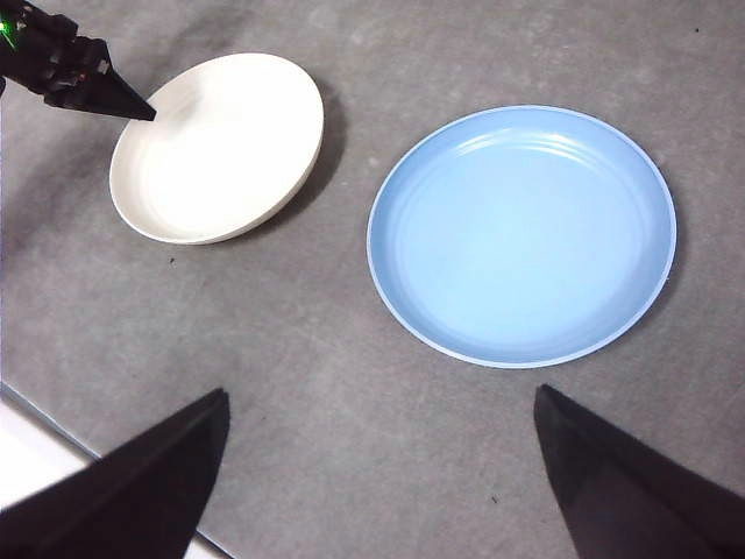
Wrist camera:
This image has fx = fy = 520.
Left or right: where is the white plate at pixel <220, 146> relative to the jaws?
left

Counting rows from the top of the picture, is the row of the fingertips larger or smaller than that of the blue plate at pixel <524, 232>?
larger

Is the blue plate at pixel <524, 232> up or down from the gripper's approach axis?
down

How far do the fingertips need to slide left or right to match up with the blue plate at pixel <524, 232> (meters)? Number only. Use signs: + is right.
0.100

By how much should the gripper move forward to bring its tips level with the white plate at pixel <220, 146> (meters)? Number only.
0.378

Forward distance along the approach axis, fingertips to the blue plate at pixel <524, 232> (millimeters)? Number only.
253

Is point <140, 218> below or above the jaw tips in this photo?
above

